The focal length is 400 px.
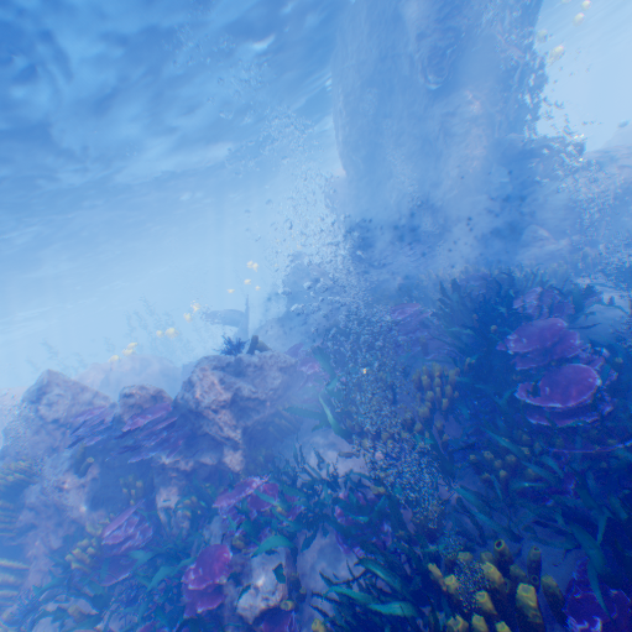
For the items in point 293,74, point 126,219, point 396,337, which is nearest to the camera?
point 396,337

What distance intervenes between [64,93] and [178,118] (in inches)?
221

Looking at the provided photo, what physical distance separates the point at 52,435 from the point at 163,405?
429cm

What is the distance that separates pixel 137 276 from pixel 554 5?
49713mm

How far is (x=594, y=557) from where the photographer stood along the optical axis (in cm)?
418

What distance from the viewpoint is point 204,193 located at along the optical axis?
2992 cm

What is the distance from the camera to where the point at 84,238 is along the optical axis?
26605 millimetres

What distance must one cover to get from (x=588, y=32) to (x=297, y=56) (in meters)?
38.7

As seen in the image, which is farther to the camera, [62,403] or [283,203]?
[283,203]

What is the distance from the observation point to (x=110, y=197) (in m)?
21.9

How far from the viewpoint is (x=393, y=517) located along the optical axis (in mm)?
5827

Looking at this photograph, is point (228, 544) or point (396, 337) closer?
point (228, 544)

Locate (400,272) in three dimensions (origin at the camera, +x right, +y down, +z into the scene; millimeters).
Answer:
(3656, -1959, 17595)

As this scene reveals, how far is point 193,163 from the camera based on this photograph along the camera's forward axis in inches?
907

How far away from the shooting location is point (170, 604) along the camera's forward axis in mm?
6913

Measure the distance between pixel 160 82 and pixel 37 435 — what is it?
12483mm

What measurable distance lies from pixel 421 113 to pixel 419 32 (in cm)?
342

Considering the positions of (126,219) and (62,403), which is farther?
(126,219)

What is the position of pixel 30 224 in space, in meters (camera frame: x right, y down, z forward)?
(-15.45, -4.97, 20.28)

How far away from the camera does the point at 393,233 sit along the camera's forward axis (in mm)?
19772

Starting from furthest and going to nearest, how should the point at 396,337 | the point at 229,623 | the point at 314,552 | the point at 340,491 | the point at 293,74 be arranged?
1. the point at 293,74
2. the point at 396,337
3. the point at 340,491
4. the point at 314,552
5. the point at 229,623

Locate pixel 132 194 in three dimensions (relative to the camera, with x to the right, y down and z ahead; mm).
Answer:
(-11200, -7433, 23169)

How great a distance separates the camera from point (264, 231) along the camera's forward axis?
5435 cm
